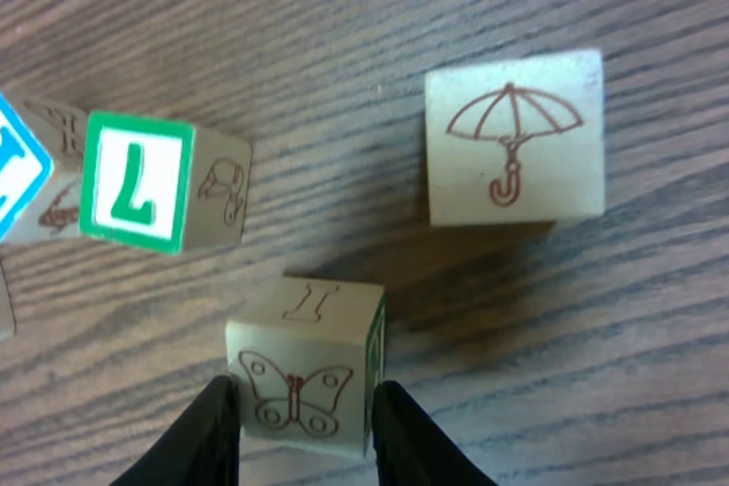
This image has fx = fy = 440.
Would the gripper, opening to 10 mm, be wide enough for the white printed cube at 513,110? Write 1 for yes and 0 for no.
0
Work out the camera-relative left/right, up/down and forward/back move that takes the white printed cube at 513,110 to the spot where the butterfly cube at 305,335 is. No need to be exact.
left 38 mm, down 44 mm, forward 13 mm
